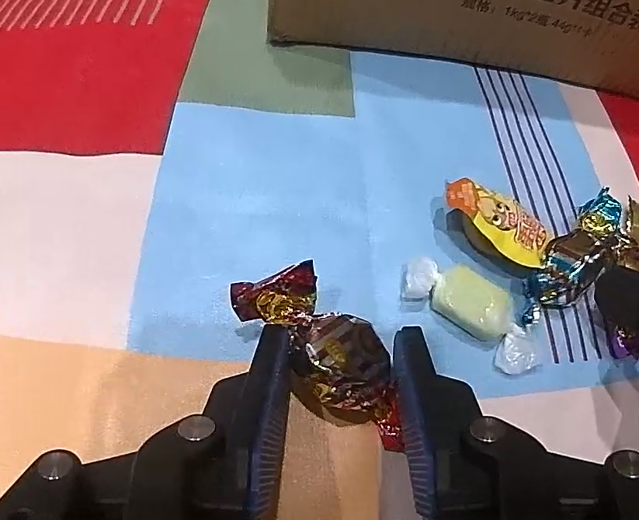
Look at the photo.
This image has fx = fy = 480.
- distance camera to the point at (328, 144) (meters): 0.18
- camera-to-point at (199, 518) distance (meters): 0.07
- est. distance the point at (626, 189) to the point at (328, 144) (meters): 0.14
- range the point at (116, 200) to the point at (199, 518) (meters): 0.12
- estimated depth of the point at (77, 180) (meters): 0.15
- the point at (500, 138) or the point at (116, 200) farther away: point at (500, 138)
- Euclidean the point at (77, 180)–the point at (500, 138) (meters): 0.17
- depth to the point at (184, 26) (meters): 0.20
